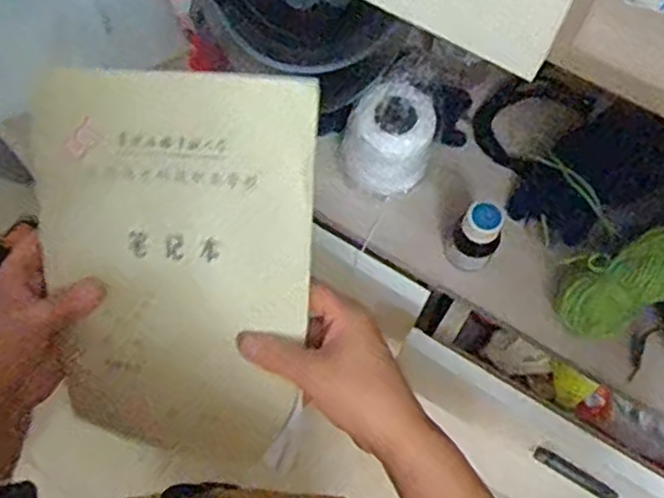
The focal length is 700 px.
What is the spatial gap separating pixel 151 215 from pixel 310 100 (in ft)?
0.412

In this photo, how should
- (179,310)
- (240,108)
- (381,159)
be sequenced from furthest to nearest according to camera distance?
1. (381,159)
2. (179,310)
3. (240,108)

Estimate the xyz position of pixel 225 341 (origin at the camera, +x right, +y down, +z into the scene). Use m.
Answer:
(-0.070, 0.061, 0.460)

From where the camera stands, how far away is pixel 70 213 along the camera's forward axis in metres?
0.452

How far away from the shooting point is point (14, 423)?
476 millimetres

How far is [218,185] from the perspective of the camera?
0.434 m

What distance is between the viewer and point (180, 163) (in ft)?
1.421

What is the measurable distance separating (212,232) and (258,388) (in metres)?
0.109

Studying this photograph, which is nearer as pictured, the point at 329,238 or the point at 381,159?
the point at 381,159

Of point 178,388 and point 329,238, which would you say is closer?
point 178,388

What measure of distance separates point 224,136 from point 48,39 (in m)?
0.337

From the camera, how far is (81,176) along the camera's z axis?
440 millimetres

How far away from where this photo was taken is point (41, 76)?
2.206 feet

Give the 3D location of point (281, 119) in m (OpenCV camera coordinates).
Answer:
(-0.031, -0.078, 0.419)

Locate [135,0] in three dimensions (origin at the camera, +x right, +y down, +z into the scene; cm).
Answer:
(-19.3, -24.4, 67.2)

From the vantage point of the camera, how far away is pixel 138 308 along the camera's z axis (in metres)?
0.462

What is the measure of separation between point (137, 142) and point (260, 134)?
0.255 feet

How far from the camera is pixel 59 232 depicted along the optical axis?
1.501ft

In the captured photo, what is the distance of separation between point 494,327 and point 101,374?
0.418 metres

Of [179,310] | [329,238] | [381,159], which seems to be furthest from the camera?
[329,238]

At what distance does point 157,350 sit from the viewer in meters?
0.470

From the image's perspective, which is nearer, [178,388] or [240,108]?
[240,108]

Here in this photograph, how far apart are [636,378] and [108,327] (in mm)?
528
